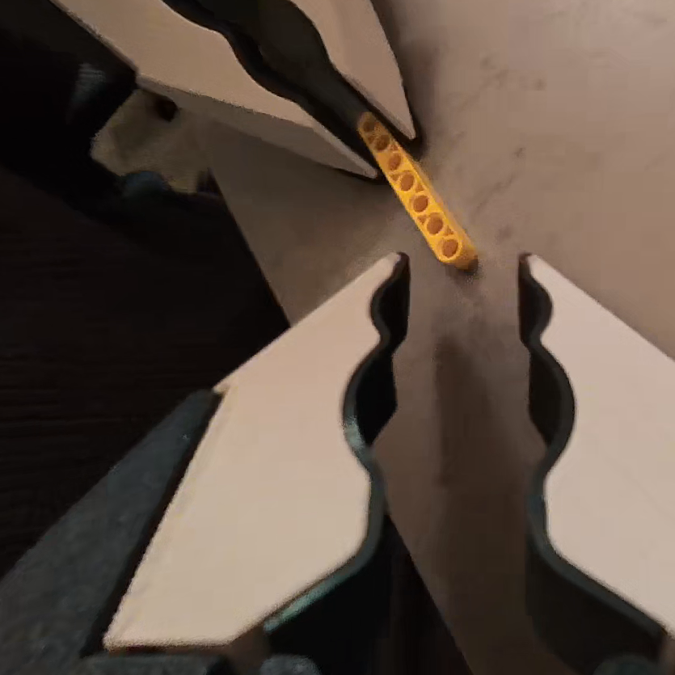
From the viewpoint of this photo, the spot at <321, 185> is 19.9 centimetres away.
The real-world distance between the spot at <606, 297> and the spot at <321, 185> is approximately 9.6 centimetres.
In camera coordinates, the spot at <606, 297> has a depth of 13.7 centimetres.
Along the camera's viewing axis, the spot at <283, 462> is 8.6 centimetres out.
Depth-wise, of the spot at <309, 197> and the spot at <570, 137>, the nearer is the spot at <570, 137>.
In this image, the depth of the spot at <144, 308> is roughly 28.1 centimetres.
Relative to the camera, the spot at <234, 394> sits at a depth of 10.0 centimetres.
